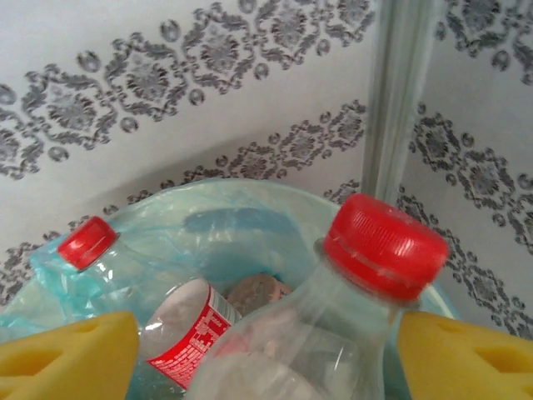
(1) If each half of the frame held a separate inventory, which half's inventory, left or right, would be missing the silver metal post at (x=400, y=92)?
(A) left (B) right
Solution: A
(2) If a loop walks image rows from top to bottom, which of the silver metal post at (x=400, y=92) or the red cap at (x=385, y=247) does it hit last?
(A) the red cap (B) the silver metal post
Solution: A
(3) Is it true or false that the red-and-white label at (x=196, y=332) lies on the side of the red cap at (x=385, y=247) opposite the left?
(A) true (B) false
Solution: B
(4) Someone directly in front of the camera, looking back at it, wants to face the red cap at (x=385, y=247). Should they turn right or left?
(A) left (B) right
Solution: A
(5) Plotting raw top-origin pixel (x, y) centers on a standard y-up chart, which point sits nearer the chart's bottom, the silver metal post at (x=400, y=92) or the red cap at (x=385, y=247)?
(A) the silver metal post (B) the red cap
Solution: A
